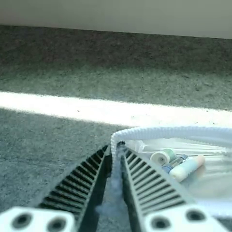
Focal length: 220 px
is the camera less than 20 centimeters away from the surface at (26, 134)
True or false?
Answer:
false
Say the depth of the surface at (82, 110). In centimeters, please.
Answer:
roughly 28.5 centimeters
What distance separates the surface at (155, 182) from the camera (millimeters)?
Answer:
roughly 97 millimeters
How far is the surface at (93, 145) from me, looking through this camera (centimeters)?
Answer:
roughly 26.7 centimeters
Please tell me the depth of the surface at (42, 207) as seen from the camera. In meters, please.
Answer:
roughly 0.083 meters
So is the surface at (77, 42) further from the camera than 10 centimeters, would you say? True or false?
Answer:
true
